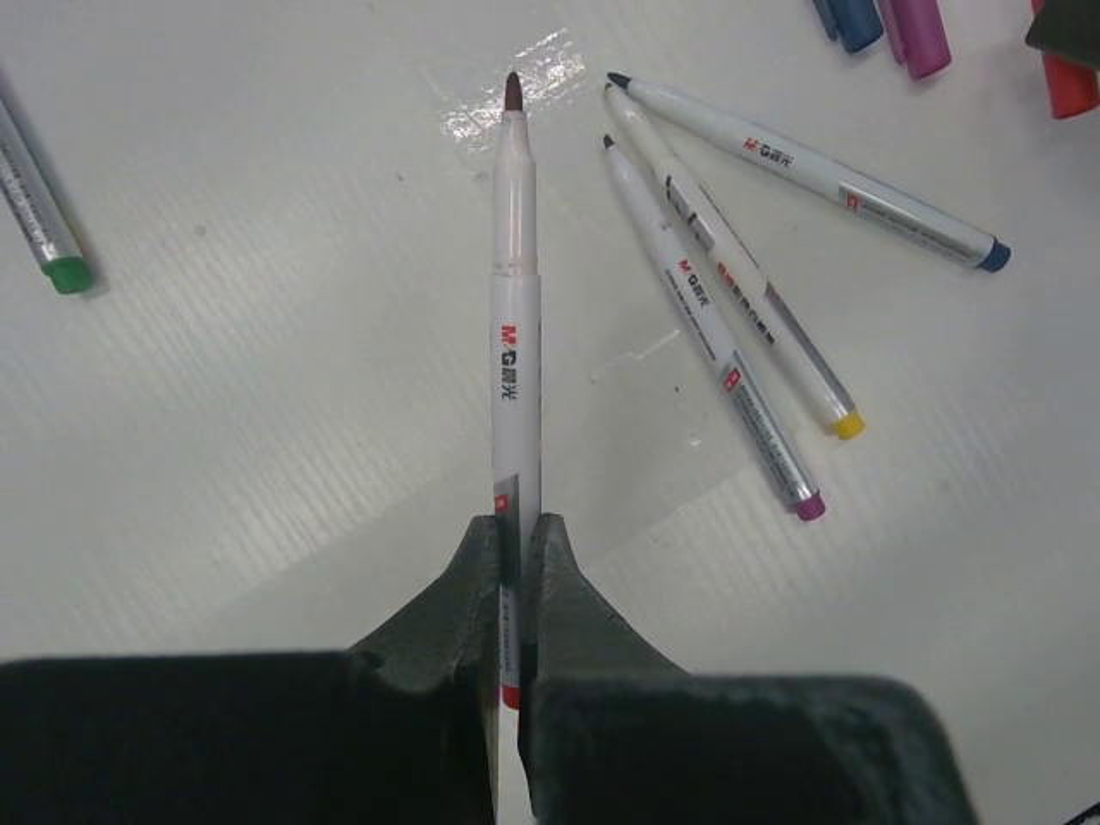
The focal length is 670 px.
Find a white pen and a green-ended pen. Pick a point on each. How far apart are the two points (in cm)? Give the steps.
White pen: at (856, 193), depth ≈ 20.0 cm
Green-ended pen: at (28, 196), depth ≈ 18.4 cm
Gap across the image ≈ 23.8 cm
Depth gap = 20.0 - 18.4 = 1.6 cm
Distance = sqrt(gap across the image^2 + depth gap^2) = sqrt(23.8^2 + 1.6^2) = 23.9 cm
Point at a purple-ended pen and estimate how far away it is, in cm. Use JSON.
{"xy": [930, 35], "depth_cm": 19.8}
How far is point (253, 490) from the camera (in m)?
0.201
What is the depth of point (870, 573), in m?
0.216
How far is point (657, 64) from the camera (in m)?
0.201
